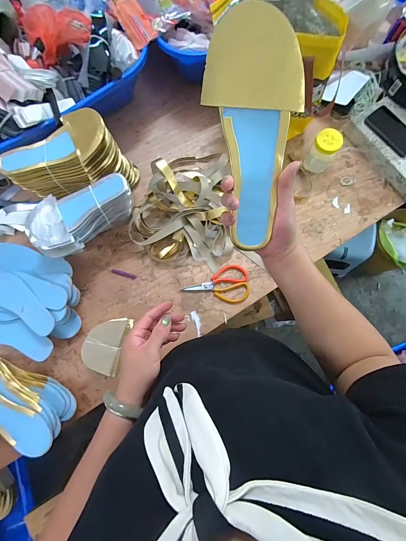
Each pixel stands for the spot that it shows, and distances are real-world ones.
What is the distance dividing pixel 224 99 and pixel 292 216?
16.3cm

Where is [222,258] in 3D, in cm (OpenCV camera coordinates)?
(5.8, -3.4, 76.7)

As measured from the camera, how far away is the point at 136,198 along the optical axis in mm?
802

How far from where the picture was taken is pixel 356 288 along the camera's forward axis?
1466 millimetres

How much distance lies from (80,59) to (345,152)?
817mm

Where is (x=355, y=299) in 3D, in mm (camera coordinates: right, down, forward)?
(857, 164, 1460)

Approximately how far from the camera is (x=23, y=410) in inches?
23.91

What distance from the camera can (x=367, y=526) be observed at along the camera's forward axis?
0.14 m

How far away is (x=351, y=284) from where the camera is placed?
1.43 meters

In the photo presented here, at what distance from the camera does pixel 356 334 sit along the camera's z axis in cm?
36.3

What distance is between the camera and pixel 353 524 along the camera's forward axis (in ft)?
0.45

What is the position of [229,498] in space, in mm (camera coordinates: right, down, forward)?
(17, 146, 161)

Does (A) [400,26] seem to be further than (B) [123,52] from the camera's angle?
Yes

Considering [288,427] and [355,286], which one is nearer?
[288,427]

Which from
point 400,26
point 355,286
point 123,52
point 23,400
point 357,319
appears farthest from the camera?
point 355,286

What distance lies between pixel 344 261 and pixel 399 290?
1.629ft

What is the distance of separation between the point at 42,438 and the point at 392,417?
71.2 cm

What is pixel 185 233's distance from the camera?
756mm

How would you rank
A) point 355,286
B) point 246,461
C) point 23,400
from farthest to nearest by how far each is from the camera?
point 355,286, point 23,400, point 246,461

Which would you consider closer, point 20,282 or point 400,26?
point 20,282

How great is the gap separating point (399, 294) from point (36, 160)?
1.72m

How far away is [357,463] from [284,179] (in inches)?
11.61

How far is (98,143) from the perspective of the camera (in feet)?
2.16
